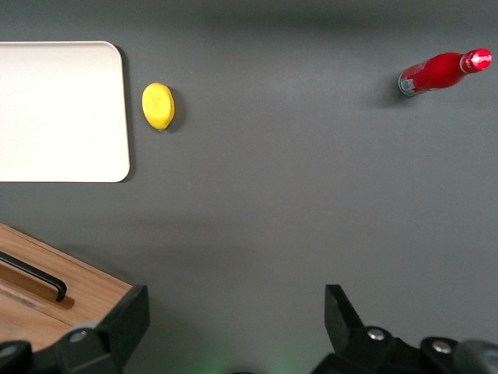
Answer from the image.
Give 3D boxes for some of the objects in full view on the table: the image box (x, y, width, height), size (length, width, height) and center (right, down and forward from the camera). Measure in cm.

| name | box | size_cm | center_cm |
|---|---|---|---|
| red bottle | [398, 48, 94, 48] | [4.7, 4.5, 18.0] | [29.6, -18.0, 47.7] |

